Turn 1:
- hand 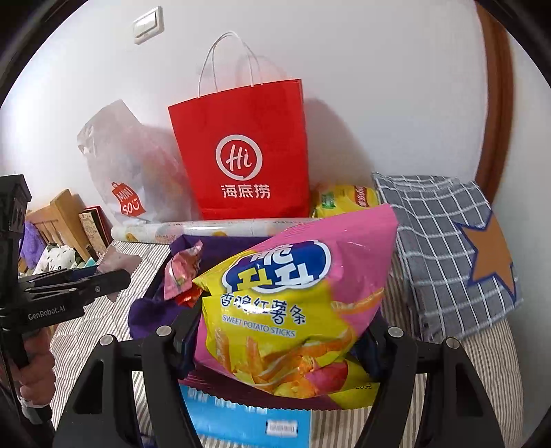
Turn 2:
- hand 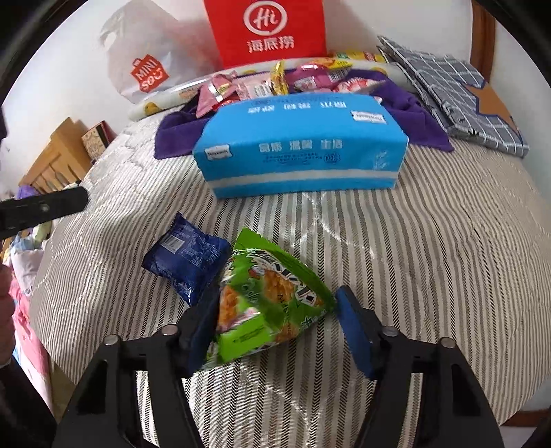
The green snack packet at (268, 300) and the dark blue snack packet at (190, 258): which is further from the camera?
The dark blue snack packet.
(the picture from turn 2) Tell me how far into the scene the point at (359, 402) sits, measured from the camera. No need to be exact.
9 centimeters.
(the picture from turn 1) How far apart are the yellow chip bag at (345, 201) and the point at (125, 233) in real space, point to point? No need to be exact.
50 centimeters.
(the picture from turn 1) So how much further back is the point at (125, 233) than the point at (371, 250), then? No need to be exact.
33 centimeters.
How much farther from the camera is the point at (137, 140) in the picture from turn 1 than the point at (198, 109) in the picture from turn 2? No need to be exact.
5 centimeters.
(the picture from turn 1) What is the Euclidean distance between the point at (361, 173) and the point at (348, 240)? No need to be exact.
41 centimeters.
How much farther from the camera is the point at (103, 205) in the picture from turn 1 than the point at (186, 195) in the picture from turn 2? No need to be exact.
43 centimeters.
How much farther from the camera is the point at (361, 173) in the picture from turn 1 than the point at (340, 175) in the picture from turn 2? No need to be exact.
28 centimeters.
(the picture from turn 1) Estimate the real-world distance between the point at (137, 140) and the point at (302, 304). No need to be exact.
44 centimeters.
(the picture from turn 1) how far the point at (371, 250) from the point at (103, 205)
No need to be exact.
93 centimeters.
